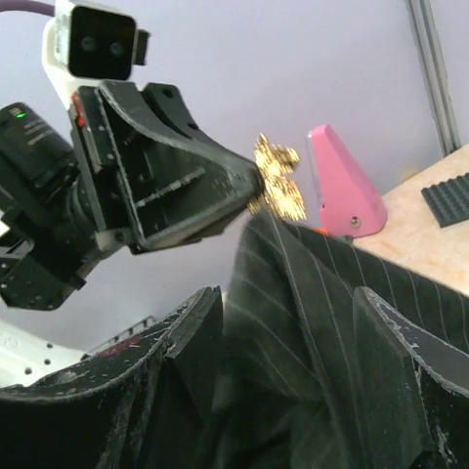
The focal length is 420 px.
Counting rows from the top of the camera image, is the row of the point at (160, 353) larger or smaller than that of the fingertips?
larger
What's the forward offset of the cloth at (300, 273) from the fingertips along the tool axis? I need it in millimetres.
19 millimetres
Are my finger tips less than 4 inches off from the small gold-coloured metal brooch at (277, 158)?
yes
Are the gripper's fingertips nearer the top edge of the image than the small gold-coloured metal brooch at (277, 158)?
no
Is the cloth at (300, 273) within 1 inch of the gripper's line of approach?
yes
